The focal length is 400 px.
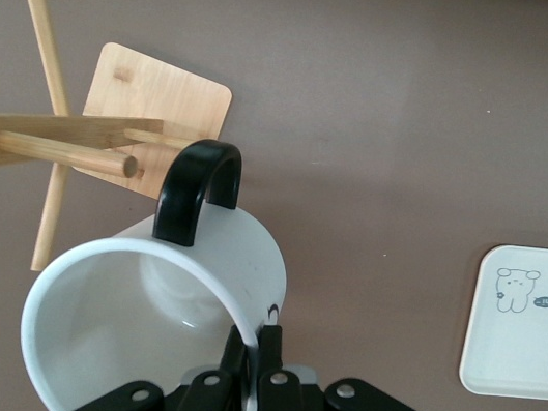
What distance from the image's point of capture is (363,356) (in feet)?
1.821

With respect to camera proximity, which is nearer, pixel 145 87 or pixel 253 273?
pixel 253 273

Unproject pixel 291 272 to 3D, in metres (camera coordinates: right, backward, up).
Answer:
(0.023, -0.529, -0.088)

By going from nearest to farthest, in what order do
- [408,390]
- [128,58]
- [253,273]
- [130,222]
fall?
1. [253,273]
2. [128,58]
3. [130,222]
4. [408,390]

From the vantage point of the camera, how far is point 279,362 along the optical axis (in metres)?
0.131

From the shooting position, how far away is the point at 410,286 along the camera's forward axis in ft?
1.756

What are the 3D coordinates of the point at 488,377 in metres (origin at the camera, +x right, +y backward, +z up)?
(0.303, -0.561, -0.243)

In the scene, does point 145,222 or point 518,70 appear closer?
point 145,222

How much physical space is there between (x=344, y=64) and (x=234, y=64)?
132 mm

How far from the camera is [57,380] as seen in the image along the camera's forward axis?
0.537 feet

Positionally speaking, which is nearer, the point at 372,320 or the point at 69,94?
the point at 69,94

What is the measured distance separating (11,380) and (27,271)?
0.160m

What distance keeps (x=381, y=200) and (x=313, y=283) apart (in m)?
0.140

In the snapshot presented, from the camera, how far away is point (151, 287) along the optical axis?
229 millimetres

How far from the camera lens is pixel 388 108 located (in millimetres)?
489

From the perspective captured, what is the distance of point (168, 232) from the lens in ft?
0.489

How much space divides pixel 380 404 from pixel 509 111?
0.500m

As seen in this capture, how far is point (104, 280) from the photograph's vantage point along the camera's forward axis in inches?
7.61

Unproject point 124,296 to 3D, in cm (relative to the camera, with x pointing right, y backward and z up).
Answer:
(-7.8, -21.2, -4.8)

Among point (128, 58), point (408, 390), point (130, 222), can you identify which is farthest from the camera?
point (408, 390)

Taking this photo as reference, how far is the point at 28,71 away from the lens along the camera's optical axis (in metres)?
0.475

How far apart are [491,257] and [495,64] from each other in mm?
246

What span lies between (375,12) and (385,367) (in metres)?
0.464
